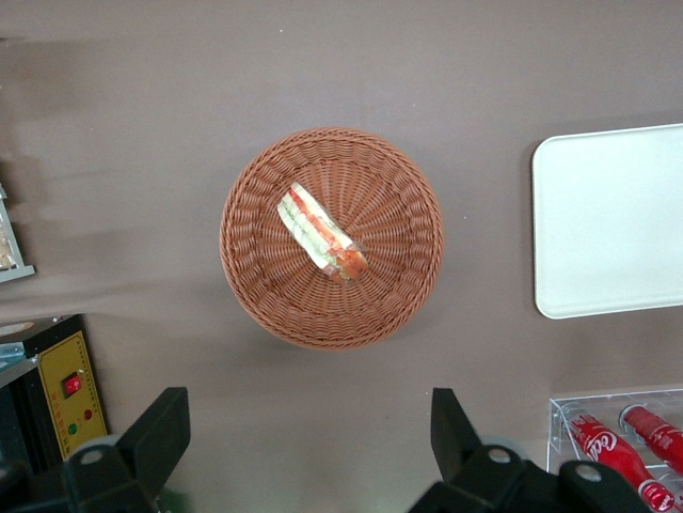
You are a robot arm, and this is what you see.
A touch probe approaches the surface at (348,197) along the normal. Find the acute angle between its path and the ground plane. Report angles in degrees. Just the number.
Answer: 87
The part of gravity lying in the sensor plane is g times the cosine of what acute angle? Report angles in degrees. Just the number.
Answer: 81
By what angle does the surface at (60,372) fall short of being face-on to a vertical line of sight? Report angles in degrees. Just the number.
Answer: 89
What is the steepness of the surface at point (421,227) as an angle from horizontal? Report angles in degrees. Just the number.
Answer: 61
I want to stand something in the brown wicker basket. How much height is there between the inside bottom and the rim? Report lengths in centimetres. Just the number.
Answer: 4.6
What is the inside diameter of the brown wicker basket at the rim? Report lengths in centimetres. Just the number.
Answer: 27.3
